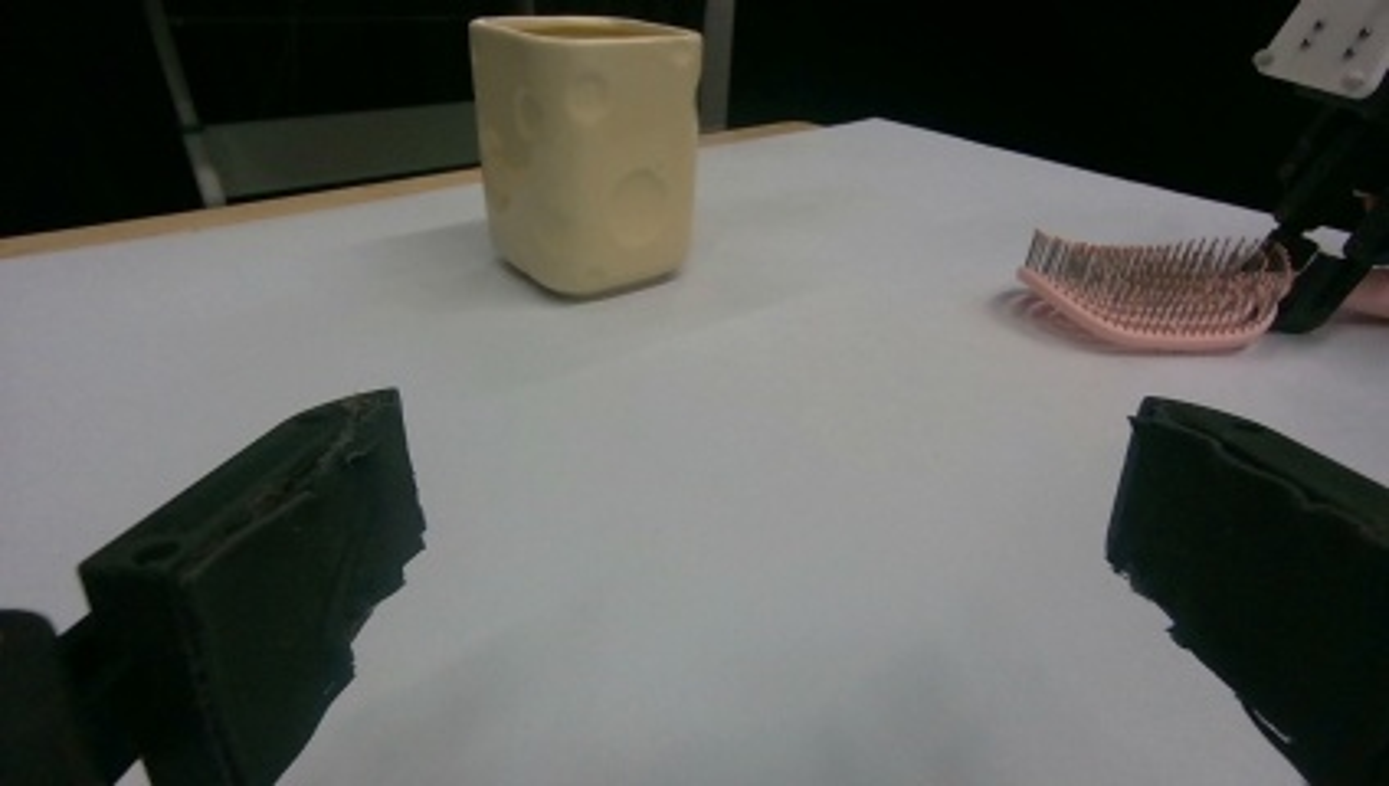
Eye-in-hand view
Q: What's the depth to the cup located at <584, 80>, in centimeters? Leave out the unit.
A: 27.3
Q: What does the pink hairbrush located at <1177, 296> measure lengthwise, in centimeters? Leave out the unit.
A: 11.2
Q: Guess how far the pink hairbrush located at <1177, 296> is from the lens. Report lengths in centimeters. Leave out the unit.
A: 33.2
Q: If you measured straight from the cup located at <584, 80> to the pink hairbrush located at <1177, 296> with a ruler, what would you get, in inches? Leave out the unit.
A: 11.3
